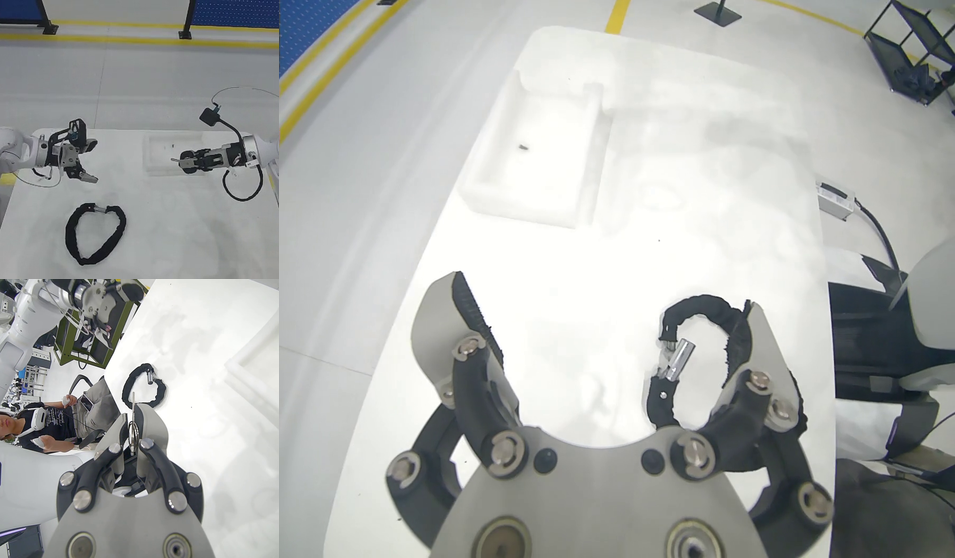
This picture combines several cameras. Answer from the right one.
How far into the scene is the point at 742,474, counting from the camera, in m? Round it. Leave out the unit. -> 0.29
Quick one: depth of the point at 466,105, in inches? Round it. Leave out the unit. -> 50
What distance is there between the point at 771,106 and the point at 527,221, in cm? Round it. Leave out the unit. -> 54
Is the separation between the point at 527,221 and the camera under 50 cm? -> yes
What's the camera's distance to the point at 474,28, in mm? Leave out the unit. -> 1502
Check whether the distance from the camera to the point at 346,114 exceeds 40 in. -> yes
